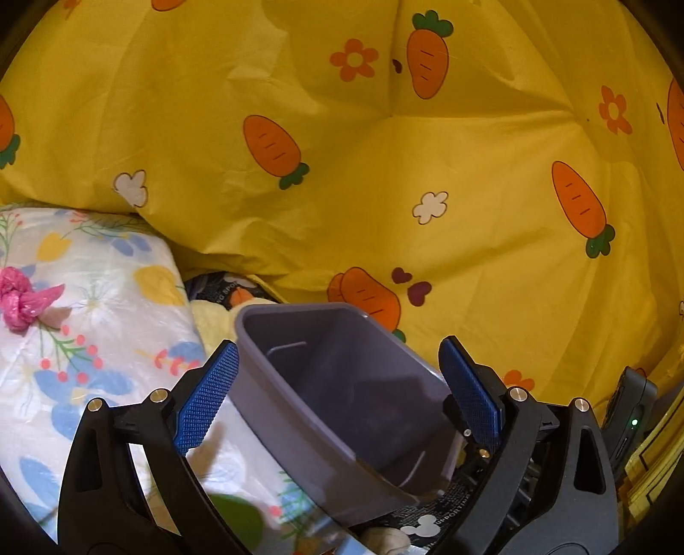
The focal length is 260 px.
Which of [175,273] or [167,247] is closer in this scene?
[175,273]

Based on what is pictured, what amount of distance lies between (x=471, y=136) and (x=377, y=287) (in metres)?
0.327

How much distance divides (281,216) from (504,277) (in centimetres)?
43.0

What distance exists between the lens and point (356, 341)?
382 millimetres

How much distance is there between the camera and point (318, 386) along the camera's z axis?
40.1cm

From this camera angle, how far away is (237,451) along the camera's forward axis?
0.555 ft

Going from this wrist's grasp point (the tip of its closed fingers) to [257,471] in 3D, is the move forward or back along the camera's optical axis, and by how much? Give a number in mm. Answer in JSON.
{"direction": "forward", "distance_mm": 31}

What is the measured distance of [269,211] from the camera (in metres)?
0.493

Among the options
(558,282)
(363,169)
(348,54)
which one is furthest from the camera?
(363,169)

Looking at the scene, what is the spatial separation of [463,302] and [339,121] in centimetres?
39.7

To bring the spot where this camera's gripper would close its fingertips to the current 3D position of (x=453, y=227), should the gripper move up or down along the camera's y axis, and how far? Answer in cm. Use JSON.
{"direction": "up", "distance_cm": 10.7}

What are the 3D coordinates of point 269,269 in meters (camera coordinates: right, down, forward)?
(-0.150, -0.006, 0.550)

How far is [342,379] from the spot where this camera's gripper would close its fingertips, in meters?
0.289

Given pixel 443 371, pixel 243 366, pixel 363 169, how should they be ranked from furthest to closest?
pixel 363 169 → pixel 243 366 → pixel 443 371

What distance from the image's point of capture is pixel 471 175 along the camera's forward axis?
377 mm

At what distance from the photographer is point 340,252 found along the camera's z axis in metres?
0.517

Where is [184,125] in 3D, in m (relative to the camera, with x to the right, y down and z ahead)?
(-0.226, -0.216, 0.288)

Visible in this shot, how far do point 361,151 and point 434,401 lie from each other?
46.4 centimetres

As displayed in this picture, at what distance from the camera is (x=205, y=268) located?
47.9 cm

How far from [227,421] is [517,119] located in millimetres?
575

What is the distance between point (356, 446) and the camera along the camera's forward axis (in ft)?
1.149

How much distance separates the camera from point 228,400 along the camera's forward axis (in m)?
0.210

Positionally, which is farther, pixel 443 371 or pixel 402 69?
pixel 402 69

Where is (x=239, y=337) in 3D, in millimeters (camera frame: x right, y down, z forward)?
(-79, 53, 193)

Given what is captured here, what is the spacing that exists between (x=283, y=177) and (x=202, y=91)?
8.89 inches

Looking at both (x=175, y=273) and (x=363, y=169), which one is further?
(x=363, y=169)

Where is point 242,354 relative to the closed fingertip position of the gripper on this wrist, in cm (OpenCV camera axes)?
(-8.0, 3.5, 6.9)
